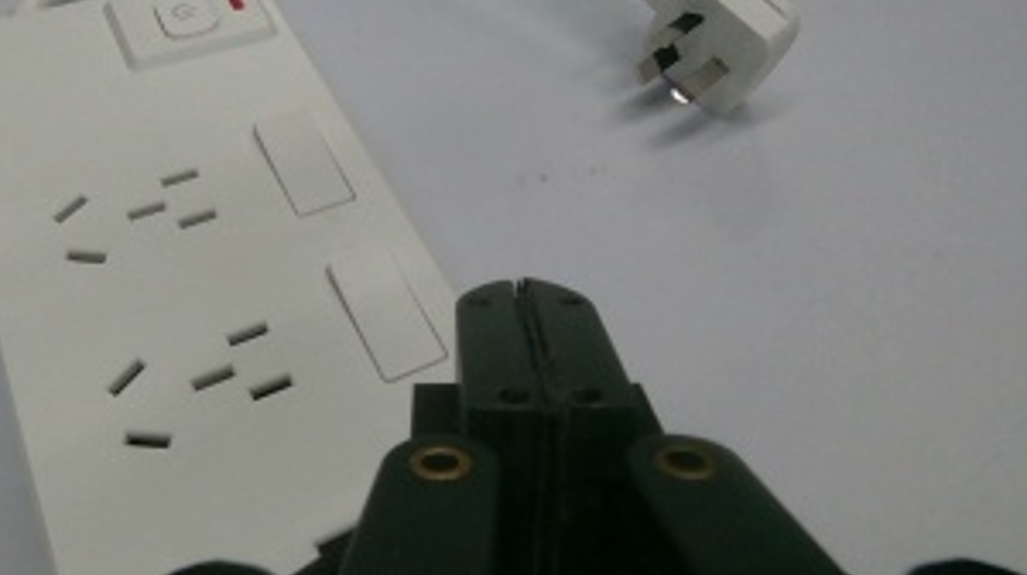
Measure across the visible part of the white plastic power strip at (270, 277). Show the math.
Physical span ≈ 8.4 cm
Endpoints: (0, 348), (417, 240)
Apparent span = √((417 - 0)² + (348 - 240)²) = 431 px
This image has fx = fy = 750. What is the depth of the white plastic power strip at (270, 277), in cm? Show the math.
Distance from the camera = focal length × physical span / apparent span = 750 × 8.4 / 431 = 14.6 cm
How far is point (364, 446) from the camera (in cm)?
13.4
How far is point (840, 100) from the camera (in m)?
0.24
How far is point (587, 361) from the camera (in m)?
0.09
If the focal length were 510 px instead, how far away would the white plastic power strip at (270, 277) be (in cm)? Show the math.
Distance from the camera = focal length × physical span / apparent span = 510 × 8.4 / 431 = 9.9 cm
